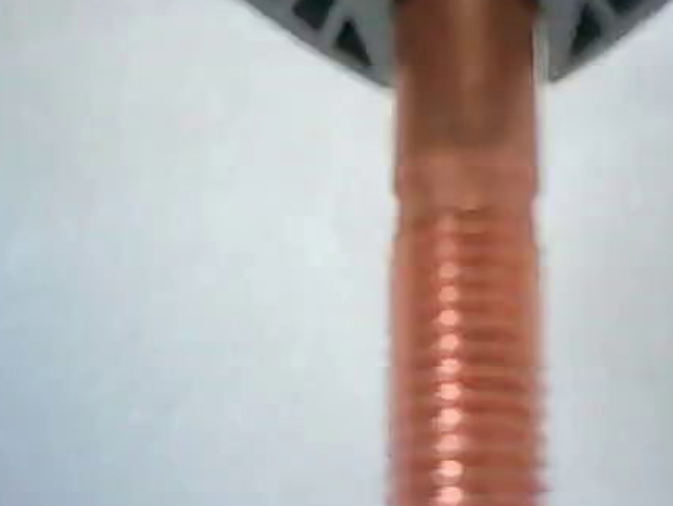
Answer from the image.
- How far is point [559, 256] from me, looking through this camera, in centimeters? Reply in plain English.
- Relative to the camera, point [559, 256] sits at a depth of 18.0 cm.
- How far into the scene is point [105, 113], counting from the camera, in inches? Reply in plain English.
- From where the picture was taken, point [105, 113] is about 6.3 in away.
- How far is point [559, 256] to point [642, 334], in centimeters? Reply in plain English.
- Taking depth into account, point [559, 256] and point [642, 334] are 3.2 cm apart.
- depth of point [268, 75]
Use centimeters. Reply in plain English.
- Measured from the camera, point [268, 75] is 15.9 cm away.
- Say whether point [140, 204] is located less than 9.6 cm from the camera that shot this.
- no
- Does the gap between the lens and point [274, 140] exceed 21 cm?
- no
